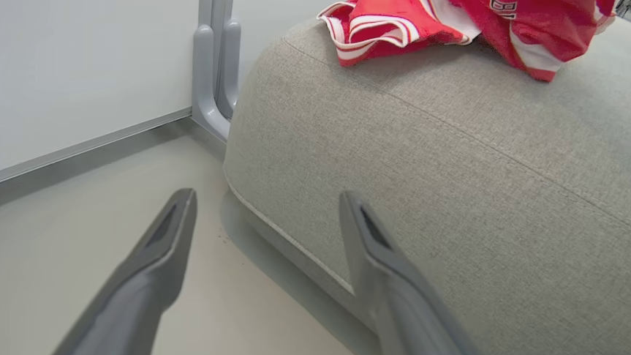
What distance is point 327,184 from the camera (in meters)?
0.397

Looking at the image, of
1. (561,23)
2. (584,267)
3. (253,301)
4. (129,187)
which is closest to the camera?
(584,267)

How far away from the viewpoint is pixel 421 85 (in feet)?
1.206

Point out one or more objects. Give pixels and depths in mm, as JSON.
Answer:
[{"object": "seat", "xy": [484, 185], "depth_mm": 325}]

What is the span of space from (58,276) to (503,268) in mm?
551

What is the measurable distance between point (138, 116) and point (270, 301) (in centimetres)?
41.5

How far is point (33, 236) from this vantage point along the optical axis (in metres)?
0.486

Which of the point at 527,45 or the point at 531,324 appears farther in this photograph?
the point at 527,45

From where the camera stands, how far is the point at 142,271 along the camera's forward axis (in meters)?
0.076

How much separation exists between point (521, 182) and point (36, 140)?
2.072 ft

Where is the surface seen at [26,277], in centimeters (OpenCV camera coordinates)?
(-41.1, 14.1, 43.4)

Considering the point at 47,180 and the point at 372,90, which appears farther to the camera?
the point at 47,180

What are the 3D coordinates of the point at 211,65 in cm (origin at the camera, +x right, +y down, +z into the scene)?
(-20.1, -21.9, 68.8)

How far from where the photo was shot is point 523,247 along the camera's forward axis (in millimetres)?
314

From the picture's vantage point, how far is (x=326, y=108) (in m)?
0.383

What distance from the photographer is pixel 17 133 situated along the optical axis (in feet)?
1.531

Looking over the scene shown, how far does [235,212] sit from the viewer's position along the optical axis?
64.8cm

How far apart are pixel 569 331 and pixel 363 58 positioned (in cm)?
29.9
